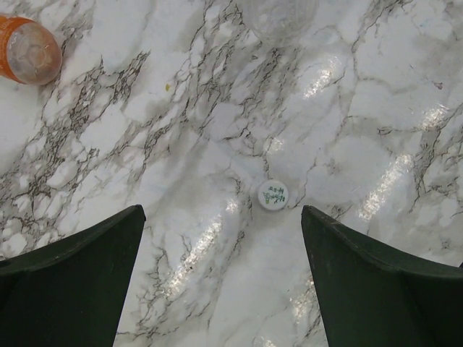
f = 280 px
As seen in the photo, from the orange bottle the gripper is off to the right.
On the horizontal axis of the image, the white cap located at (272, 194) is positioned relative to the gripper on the right.
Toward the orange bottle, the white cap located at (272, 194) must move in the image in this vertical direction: up.
